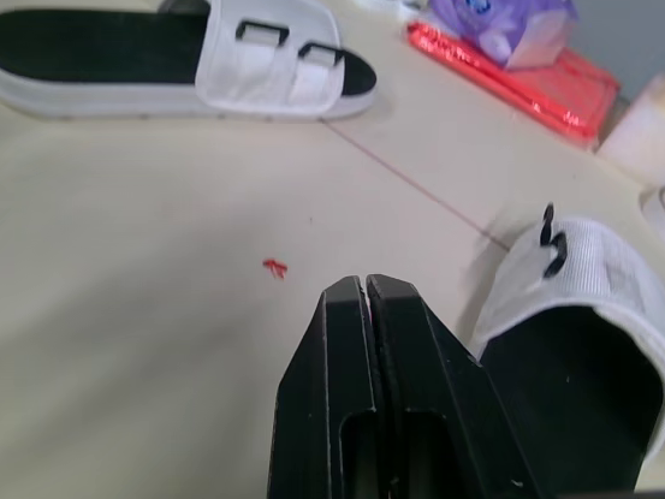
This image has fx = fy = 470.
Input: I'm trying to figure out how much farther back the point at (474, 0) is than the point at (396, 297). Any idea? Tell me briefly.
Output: About 38.6 cm.
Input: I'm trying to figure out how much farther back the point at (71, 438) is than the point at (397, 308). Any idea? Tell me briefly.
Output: About 7.4 cm.
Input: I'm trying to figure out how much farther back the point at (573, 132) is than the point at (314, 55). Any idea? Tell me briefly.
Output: About 15.0 cm.
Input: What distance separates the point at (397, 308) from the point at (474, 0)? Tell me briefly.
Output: Around 48.2 cm.
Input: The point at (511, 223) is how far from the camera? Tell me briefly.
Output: The camera is 32.3 cm from the point at (511, 223).
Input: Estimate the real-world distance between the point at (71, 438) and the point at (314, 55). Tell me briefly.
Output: Straight line: 24.6 cm.
